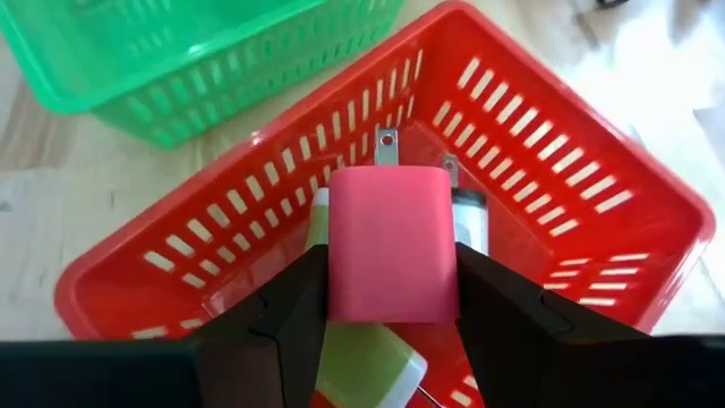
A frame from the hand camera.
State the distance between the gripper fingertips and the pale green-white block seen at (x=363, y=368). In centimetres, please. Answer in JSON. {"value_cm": 3.2}
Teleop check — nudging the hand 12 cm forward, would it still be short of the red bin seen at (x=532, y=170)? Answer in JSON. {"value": false}
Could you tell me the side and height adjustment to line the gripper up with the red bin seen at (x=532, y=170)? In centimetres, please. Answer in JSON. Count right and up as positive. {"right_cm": 5.7, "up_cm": 1.6}
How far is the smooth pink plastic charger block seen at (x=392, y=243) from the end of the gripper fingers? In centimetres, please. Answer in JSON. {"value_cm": 1.9}
